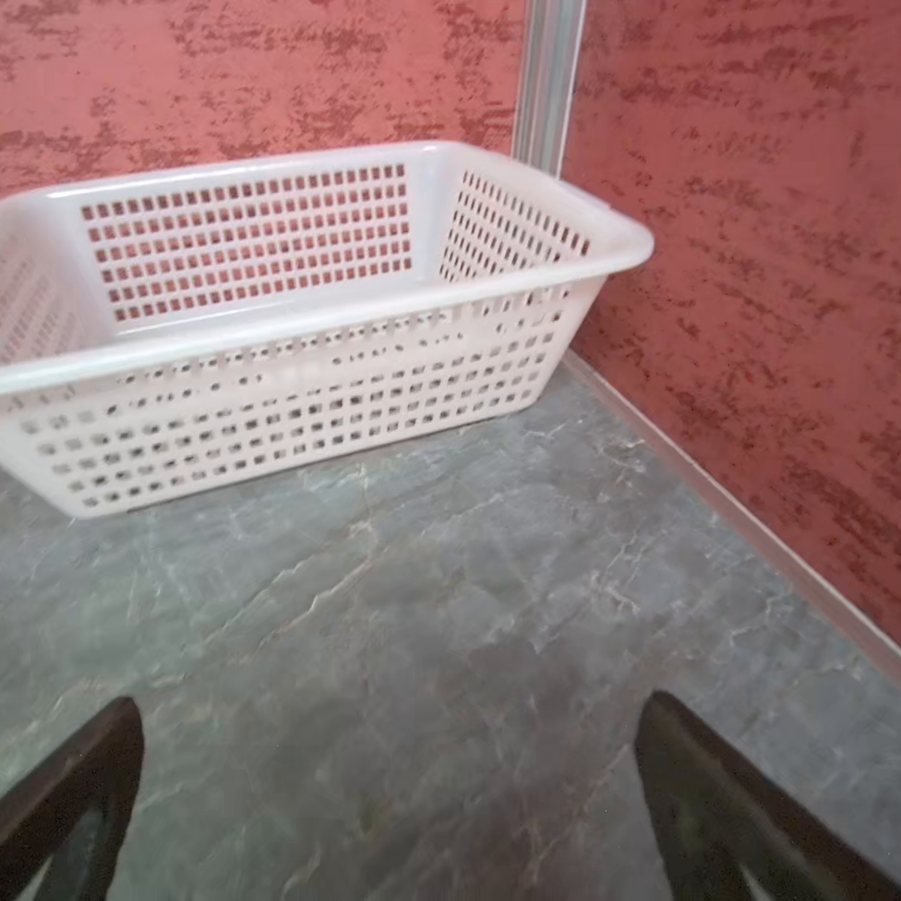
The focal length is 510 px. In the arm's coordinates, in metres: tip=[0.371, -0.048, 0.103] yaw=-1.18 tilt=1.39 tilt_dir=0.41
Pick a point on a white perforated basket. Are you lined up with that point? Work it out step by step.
White perforated basket: at (253, 377)
Where the gripper would land if lowered vertically: (400, 891)
Gap right in the image ≈ -0.054 m
Gap up in the image ≈ 0.144 m
Image right, in the arm's axes = (cos(yaw), sin(yaw)) = (cos(-1.18), sin(-1.18)) = (0.381, -0.925)
Image up, in the arm's axes = (-sin(yaw), cos(yaw)) = (0.925, 0.381)
Move = gap right * image right + gap up * image up = -0.054 * (0.381, -0.925) + 0.144 * (0.925, 0.381) = (0.113, 0.105) m
New position = tip + move = (0.371, -0.048) + (0.113, 0.105) = (0.484, 0.057) m
Length of the move = sqrt(0.113^2 + 0.105^2) = 0.154 m
Lined up (within 0.02 m)? 0.154 >= 0.02, so no
